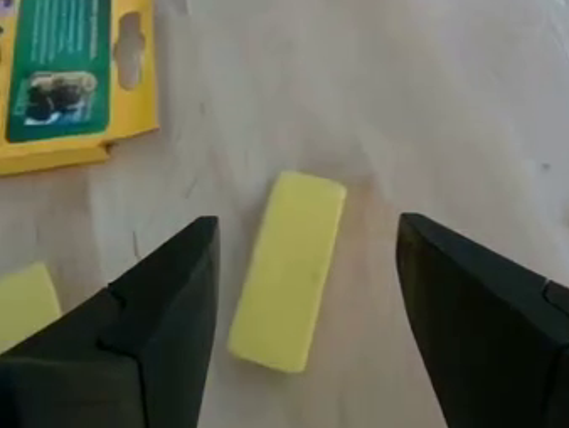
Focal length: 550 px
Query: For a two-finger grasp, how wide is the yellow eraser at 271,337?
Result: 2.3 centimeters
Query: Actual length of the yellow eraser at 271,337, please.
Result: 5.7 centimeters
